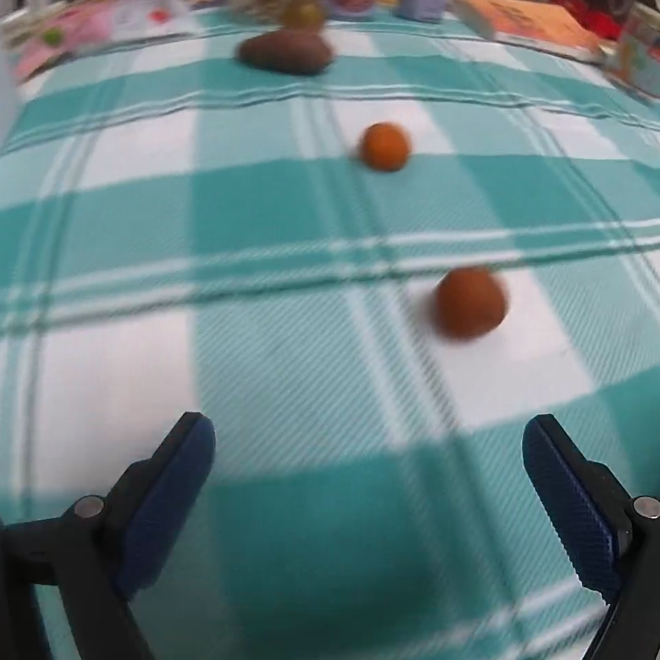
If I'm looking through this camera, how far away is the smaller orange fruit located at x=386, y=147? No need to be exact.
0.24 metres
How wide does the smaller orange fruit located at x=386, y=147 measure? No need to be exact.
0.03 metres
